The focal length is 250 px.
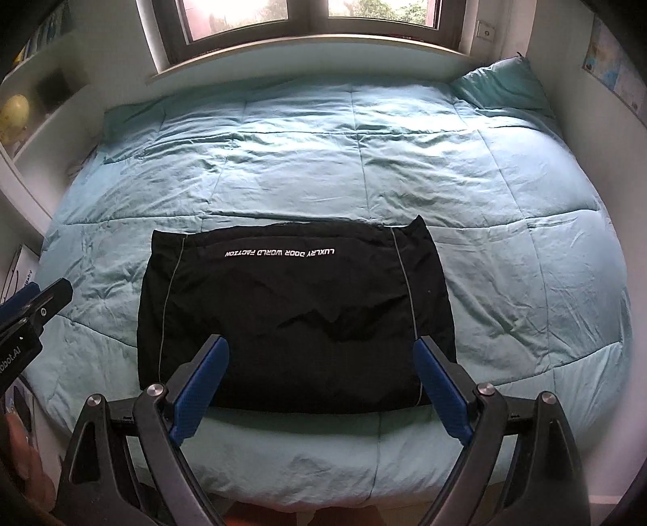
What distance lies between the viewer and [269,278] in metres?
0.36

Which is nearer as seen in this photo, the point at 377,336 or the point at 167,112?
the point at 377,336

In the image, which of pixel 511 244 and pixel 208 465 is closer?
pixel 208 465

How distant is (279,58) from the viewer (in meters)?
0.68

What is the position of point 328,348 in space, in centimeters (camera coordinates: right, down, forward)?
(1.1, 10.3, 31.8)

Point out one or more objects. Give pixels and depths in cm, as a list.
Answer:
- black garment (299, 311): 33.4 cm
- light blue quilt (364, 161): 58.6 cm

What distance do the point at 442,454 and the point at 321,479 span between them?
191mm

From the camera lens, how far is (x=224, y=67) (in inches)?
27.10

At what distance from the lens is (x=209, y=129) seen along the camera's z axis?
0.69m

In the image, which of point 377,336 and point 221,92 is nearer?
point 377,336

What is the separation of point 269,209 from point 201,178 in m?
0.25

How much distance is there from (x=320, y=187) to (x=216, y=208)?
24.9 centimetres

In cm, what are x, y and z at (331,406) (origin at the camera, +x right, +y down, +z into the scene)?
(1.5, 18.7, 30.6)

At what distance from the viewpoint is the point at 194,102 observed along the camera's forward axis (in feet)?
2.49

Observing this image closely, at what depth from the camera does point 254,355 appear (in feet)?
1.04

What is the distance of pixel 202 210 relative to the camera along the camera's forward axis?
53.9cm

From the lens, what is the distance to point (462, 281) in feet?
1.37

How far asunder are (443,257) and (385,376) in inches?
10.47
